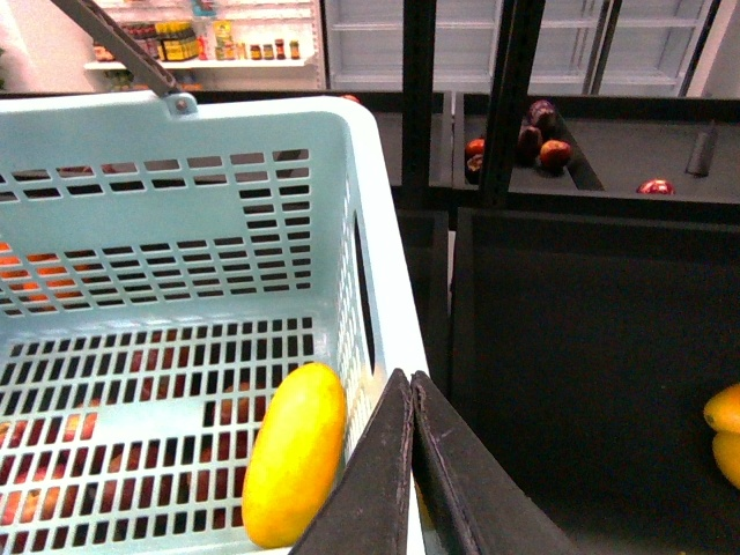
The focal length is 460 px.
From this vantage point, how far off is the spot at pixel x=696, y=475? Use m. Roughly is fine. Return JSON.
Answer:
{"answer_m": 0.50}
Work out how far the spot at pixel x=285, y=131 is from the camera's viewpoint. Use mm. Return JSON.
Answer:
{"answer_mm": 309}
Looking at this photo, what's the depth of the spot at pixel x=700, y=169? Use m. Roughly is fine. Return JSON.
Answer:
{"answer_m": 1.05}
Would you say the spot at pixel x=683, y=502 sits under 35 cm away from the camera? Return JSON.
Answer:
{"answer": false}
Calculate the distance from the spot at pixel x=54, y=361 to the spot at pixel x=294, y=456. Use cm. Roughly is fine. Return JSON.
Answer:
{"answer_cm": 26}
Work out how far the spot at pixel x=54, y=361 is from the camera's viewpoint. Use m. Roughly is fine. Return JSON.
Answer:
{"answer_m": 0.39}
